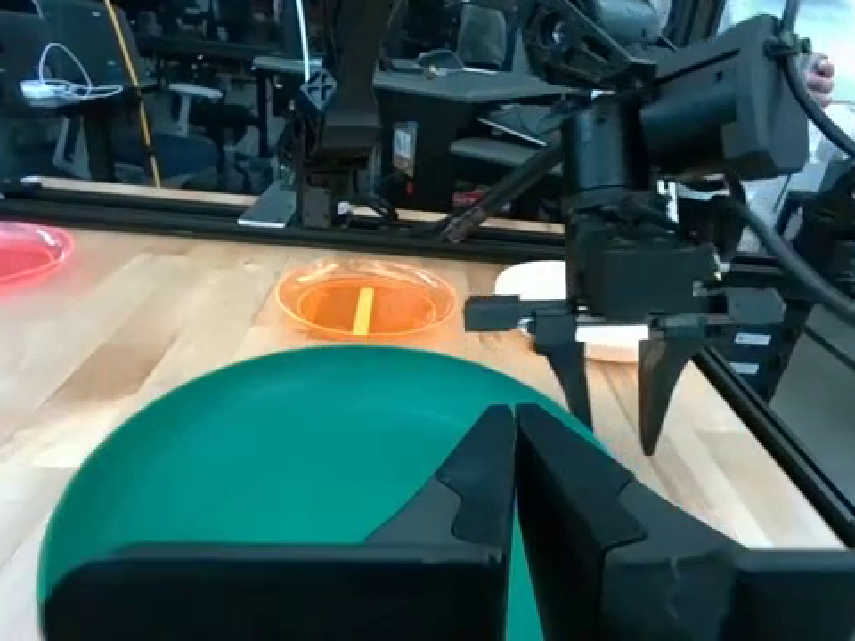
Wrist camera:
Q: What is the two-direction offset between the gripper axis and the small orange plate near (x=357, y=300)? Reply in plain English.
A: The alignment correction needed for the small orange plate near (x=357, y=300) in the tool frame is 101 millimetres left and 101 millimetres down.
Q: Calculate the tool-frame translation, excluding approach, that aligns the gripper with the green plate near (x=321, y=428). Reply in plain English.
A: To line the gripper up with the green plate near (x=321, y=428) in its own frame, it should move 88 millimetres left and 114 millimetres down.
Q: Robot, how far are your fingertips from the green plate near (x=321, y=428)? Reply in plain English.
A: The separation between the fingertips and the green plate near (x=321, y=428) measures 243 millimetres.
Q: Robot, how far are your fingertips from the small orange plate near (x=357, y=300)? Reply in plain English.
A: The separation between the fingertips and the small orange plate near (x=357, y=300) measures 428 millimetres.
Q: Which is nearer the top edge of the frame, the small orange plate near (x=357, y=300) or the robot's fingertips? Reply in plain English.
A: The small orange plate near (x=357, y=300) is closer to the top edge than the robot's fingertips.
